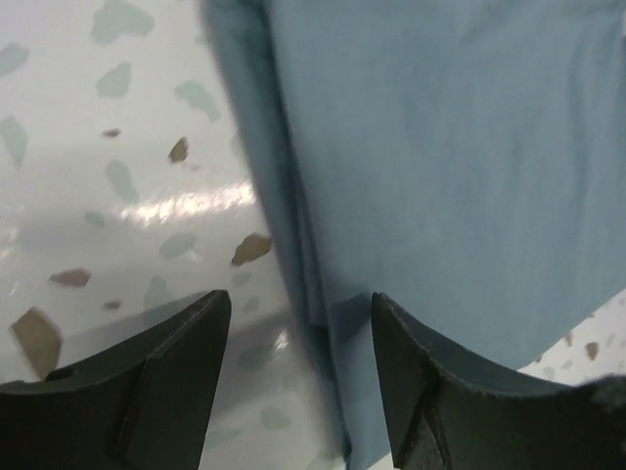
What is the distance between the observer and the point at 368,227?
0.574 ft

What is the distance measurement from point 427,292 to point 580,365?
7.34 inches

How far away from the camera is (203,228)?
0.151 metres

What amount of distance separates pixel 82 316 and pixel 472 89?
221 mm

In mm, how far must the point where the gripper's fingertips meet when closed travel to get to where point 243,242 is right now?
35

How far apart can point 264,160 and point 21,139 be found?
84 mm

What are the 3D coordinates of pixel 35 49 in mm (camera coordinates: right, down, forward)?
(-94, -63, 126)

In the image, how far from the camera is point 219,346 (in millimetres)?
137

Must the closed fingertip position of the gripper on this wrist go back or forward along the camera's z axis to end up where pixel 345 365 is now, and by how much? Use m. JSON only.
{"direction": "forward", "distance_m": 0.024}

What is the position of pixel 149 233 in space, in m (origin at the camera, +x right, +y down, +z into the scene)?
(-0.063, -0.002, 0.141)

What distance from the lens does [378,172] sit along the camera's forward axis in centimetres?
17.8

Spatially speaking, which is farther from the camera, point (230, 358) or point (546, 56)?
point (546, 56)

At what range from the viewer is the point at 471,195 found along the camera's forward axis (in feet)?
0.701

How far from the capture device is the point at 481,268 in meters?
0.218

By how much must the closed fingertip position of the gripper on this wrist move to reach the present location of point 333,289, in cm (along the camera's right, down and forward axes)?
(1.4, -0.2, 1.7)

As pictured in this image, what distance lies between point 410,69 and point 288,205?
9.6 cm

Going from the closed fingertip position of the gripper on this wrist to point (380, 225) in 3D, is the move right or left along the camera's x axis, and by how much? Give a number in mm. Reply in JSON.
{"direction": "right", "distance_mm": 37}

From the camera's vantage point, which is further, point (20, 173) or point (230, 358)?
point (230, 358)

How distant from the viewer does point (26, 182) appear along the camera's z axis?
0.405ft

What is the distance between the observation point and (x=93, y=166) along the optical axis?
0.436 feet

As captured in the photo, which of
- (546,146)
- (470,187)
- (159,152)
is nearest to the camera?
(159,152)

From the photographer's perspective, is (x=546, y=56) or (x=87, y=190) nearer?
(x=87, y=190)

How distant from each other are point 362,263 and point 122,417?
0.121 metres

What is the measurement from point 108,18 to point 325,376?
0.169 meters

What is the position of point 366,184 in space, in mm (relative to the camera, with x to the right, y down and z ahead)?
(21, -24, 175)

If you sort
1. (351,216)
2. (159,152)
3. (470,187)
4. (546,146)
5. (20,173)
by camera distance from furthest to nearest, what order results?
(546,146)
(470,187)
(351,216)
(159,152)
(20,173)

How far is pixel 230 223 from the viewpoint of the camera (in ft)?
0.514
